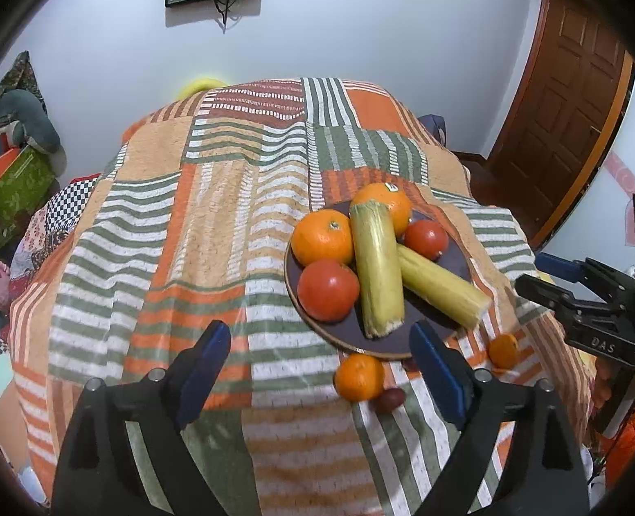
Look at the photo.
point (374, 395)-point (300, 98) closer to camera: Point (374, 395).
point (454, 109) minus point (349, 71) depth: 32 cm.
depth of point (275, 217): 26 cm.
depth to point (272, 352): 19 cm.
